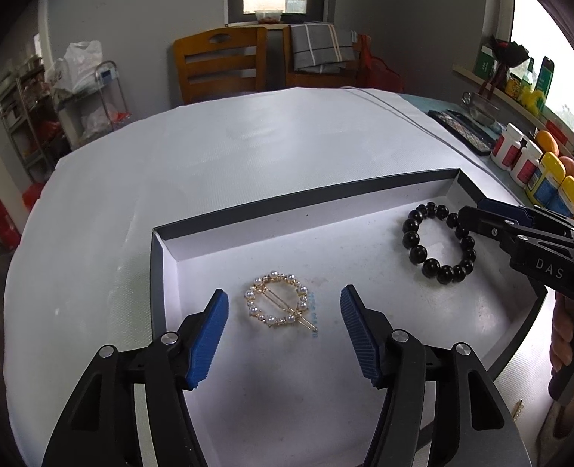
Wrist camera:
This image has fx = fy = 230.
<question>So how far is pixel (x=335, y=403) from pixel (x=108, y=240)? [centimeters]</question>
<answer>23.5 cm</answer>
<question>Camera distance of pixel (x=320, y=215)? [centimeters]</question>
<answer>17.7 cm</answer>
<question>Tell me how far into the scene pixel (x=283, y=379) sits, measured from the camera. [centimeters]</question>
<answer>11.6 cm</answer>
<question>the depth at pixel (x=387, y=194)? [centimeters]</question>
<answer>18.6 cm</answer>
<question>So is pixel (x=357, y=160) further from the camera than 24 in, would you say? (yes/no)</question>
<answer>no</answer>
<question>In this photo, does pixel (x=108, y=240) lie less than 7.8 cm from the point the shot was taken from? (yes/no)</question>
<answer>no</answer>
